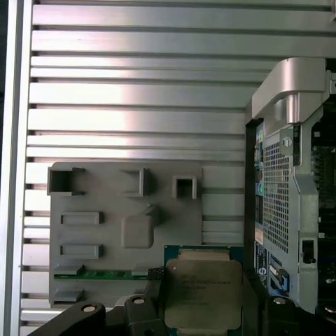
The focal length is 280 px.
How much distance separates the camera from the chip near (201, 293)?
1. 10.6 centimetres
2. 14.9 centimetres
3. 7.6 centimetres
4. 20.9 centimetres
2.
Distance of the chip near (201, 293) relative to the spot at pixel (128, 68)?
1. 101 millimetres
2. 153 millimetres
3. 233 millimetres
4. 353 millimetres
4.
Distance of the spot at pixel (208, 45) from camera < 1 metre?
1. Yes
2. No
1.
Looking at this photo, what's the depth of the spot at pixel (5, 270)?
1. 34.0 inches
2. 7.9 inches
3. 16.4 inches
3.
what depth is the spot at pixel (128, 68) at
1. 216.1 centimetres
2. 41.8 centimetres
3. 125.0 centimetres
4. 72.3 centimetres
2.
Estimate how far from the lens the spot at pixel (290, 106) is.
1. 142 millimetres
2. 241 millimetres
2.
